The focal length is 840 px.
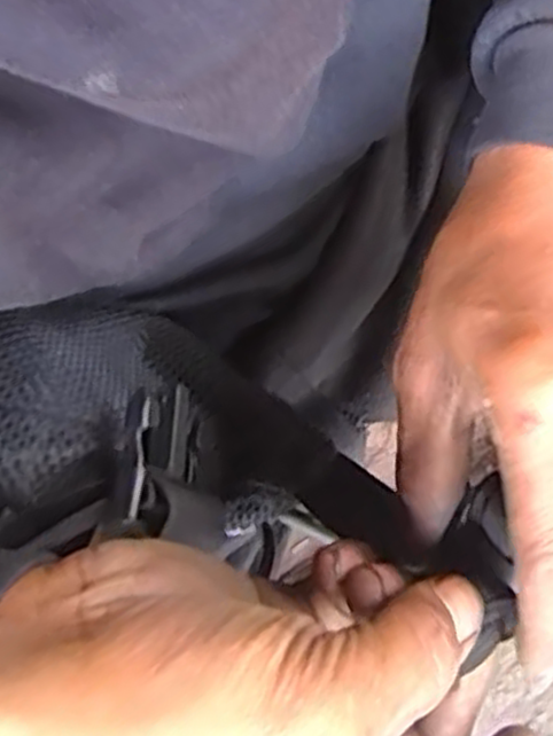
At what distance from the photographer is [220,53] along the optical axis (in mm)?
168

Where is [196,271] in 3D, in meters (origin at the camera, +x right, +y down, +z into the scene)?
(-0.029, -0.040, 0.336)

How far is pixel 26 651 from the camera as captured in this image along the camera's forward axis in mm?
185

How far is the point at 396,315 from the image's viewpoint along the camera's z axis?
371 millimetres

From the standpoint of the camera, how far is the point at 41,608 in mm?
197

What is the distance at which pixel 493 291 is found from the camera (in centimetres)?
20.8

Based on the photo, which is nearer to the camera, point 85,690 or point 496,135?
point 85,690

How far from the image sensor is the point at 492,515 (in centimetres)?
23.0

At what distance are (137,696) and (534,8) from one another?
202 mm

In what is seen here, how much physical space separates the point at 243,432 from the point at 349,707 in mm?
136

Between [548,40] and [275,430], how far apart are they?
15.9 centimetres

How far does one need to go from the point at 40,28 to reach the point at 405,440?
14.4cm

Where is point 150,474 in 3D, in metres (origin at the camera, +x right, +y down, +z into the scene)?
(-0.034, 0.029, 0.259)

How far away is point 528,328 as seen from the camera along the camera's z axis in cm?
19.4

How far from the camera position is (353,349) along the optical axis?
1.262 ft

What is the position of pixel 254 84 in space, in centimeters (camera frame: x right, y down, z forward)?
(-0.4, -6.4, 18.5)

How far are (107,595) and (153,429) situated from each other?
0.247 ft

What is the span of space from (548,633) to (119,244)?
0.165 metres

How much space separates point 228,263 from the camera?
0.344 m
